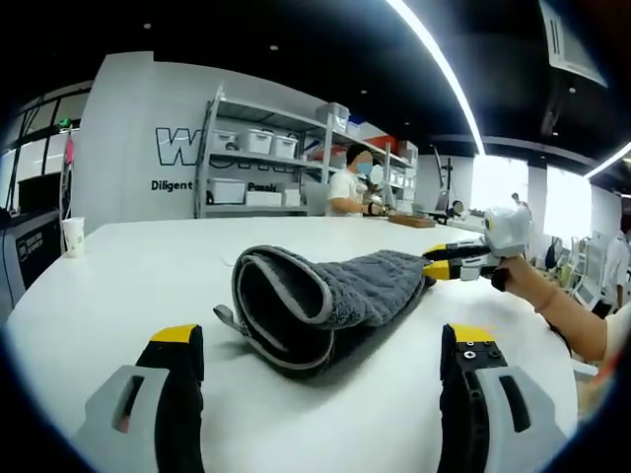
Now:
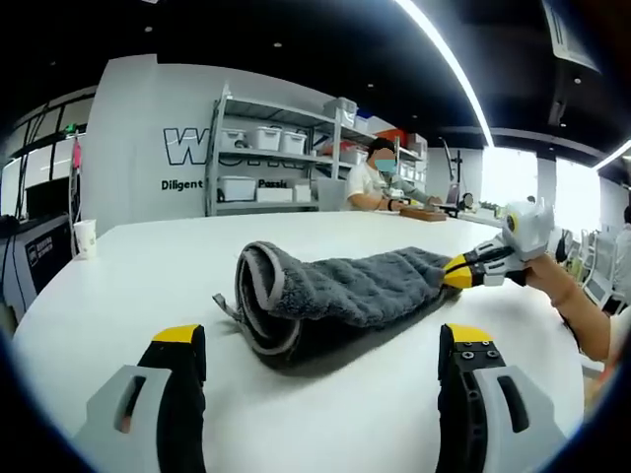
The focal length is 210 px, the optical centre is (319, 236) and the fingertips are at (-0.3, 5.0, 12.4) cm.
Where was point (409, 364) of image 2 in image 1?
[402, 363]
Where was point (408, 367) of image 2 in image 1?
[400, 366]
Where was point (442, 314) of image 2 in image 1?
[428, 313]
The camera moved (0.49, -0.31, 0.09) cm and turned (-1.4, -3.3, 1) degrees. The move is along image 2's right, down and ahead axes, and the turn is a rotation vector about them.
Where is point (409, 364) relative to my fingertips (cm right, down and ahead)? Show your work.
Same point in image 1: (402, 363)
Lens distortion: too large to triangulate
Estimated depth: about 15.1 cm
Right of the camera: about 8.2 cm
Down from the camera: about 11.6 cm
From the fingertips = (right, down, depth) - fingertips = (8.2, 11.6, 15.1) - (-0.3, 5.0, 12.4) = (8.5, 6.6, 2.7) cm
Is that point where the fingertips would close? no
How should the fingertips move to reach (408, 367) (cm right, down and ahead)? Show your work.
Same point in image 1: (400, 366)
Lens distortion: too large to triangulate
Estimated depth: about 14.7 cm
Right of the camera: about 7.9 cm
Down from the camera: about 11.6 cm
From the fingertips = (right, down, depth) - fingertips = (7.9, 11.6, 14.7) - (-0.3, 5.0, 12.4) = (8.2, 6.6, 2.3) cm
Is that point where the fingertips would close? no
